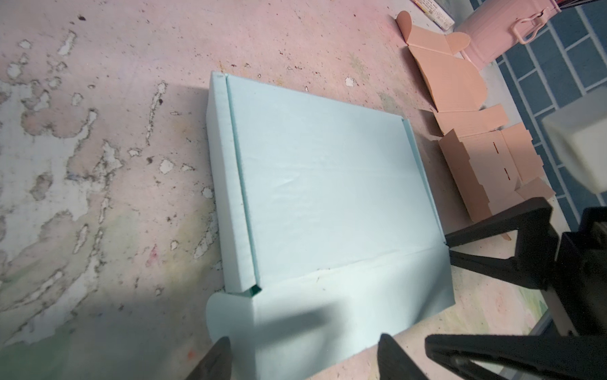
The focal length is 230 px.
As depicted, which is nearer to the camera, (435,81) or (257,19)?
(257,19)

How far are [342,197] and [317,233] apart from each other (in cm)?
3.0

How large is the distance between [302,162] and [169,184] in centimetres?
7.7

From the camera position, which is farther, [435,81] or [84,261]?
[435,81]

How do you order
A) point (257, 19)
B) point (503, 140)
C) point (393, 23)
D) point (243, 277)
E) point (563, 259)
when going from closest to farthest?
point (243, 277) → point (563, 259) → point (257, 19) → point (393, 23) → point (503, 140)

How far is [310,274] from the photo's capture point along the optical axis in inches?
4.28

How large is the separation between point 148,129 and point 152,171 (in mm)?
25

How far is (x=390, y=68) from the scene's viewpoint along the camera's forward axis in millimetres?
304

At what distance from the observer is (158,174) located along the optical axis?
0.427 feet

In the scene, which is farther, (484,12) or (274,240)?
(484,12)

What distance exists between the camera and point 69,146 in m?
0.116

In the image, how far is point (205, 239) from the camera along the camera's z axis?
0.425 feet

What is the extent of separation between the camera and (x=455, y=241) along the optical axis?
0.588ft

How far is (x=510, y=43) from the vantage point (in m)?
0.432

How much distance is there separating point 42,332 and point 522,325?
1.425 feet

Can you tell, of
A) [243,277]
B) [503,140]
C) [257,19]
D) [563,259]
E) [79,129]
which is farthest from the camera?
[503,140]

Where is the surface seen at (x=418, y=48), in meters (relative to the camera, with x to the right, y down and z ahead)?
(0.174, -0.197, 0.366)

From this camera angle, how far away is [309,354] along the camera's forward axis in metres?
0.098

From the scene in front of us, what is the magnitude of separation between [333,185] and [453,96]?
0.351 meters

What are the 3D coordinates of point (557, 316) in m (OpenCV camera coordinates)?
(0.169, 0.078, 0.144)

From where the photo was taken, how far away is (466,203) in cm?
27.4

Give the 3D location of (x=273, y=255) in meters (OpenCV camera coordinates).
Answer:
(-0.014, 0.029, 0.104)

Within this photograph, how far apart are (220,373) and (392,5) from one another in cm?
45.6
